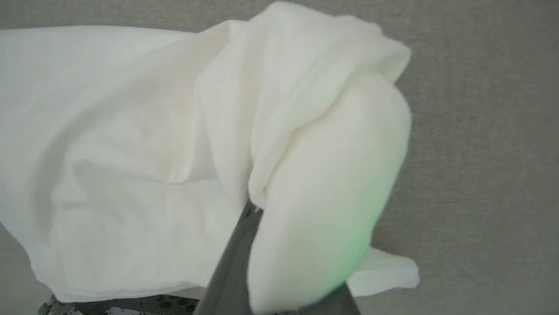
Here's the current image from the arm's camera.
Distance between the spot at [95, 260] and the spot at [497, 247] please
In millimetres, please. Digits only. 308
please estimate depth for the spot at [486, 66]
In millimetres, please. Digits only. 139
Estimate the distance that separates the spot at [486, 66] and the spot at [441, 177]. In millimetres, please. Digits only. 81
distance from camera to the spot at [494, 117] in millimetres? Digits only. 138
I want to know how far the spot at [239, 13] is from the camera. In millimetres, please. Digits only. 154
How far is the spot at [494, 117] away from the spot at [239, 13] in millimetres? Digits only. 190
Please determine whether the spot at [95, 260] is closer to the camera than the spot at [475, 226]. No.
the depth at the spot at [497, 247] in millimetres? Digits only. 143
